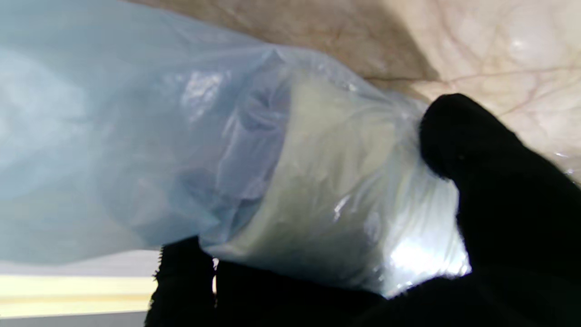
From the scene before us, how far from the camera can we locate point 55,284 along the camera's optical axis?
10.20 inches

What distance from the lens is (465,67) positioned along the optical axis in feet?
0.298

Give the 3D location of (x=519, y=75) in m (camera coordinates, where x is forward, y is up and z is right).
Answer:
(0.092, 0.033, 0.087)

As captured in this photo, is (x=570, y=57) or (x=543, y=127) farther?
(x=543, y=127)

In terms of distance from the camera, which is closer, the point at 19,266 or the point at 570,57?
the point at 570,57

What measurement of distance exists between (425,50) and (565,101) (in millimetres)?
75

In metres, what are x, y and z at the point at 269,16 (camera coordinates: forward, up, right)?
(0.077, 0.046, -0.006)

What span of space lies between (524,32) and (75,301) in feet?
1.340

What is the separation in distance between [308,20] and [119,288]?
0.361 m

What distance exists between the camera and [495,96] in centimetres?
10.5

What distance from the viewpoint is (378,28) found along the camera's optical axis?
7.9cm

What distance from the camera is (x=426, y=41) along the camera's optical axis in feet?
0.269

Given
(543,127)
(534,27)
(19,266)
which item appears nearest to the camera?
(534,27)

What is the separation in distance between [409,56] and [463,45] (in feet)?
0.054

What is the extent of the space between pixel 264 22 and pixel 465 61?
73mm

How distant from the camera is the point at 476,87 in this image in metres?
0.101

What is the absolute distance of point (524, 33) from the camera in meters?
0.076

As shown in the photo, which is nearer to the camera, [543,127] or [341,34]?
[341,34]

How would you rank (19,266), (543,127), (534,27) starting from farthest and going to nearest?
(19,266), (543,127), (534,27)

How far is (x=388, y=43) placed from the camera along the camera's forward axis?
8.4cm

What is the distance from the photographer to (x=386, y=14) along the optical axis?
0.243 ft

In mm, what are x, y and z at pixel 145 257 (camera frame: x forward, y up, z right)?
(324, -124, -190)

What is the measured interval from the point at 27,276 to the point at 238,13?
34.4cm
